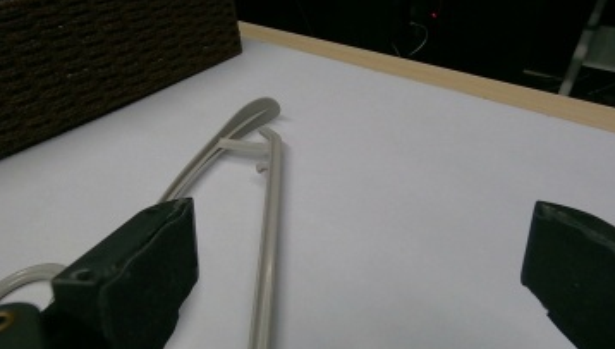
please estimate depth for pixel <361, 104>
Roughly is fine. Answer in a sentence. I'd say 40 centimetres.
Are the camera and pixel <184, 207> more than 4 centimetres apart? Yes.
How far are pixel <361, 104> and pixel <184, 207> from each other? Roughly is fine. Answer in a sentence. The distance is about 34 centimetres.
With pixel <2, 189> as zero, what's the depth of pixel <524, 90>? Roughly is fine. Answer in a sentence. My estimate is 10 centimetres.
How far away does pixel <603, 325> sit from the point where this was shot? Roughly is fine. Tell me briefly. Estimated at 7 centimetres.
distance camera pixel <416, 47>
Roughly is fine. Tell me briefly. 163 centimetres from the camera.
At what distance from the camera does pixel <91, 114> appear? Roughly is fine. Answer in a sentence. It's about 41 centimetres away.
